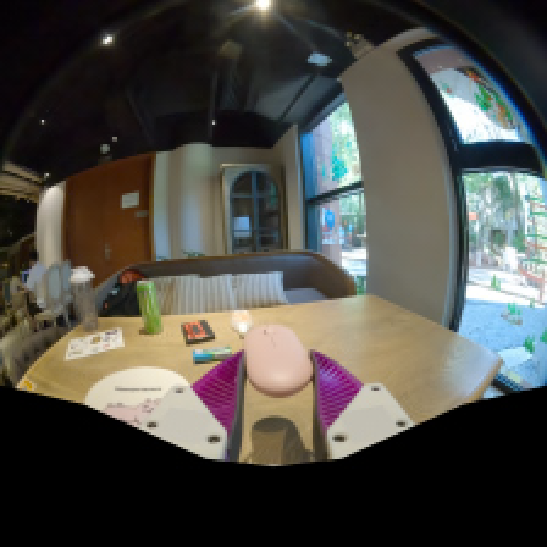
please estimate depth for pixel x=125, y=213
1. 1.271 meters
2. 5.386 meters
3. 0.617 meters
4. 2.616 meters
4
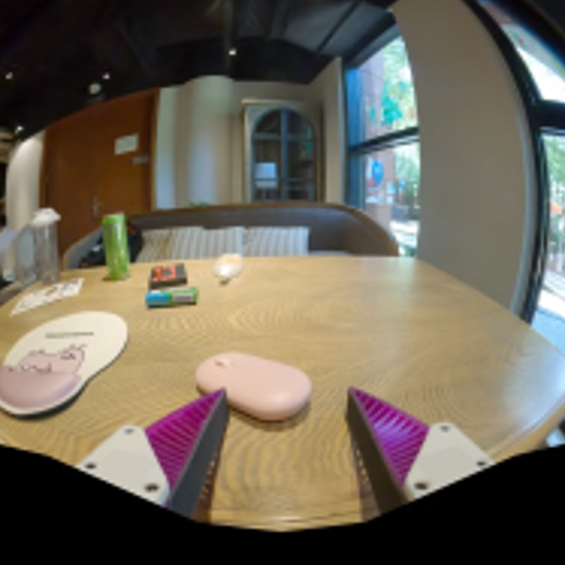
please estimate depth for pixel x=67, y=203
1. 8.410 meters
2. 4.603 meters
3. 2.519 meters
3
